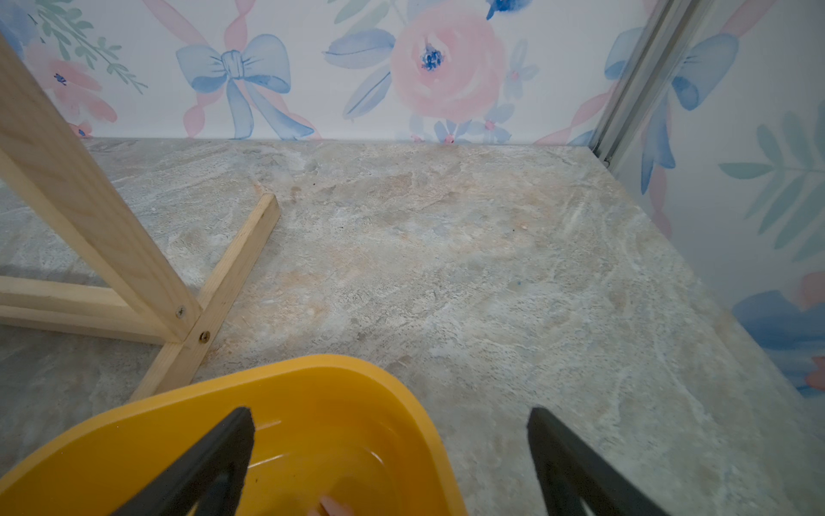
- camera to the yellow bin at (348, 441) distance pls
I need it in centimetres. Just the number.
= 15.5
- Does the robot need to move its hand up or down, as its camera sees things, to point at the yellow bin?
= down
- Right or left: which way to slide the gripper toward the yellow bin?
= left
